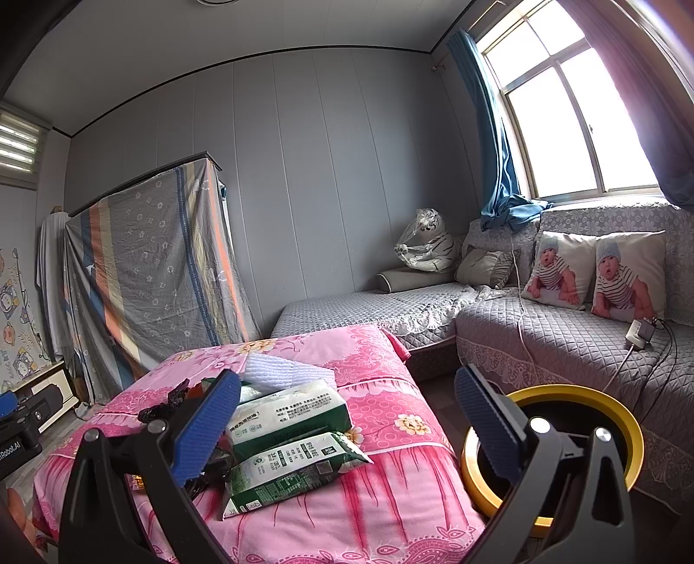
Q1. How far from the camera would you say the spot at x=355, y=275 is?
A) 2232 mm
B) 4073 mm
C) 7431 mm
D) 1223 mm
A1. A

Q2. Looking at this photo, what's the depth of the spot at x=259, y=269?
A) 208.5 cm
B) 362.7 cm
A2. A

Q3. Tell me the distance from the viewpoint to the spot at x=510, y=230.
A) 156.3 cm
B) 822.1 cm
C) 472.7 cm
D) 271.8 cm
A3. A

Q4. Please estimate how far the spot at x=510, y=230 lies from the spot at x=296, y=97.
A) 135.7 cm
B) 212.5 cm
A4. B

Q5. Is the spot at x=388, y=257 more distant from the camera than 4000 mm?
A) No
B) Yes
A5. A

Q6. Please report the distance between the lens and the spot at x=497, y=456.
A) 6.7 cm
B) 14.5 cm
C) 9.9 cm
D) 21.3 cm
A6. A

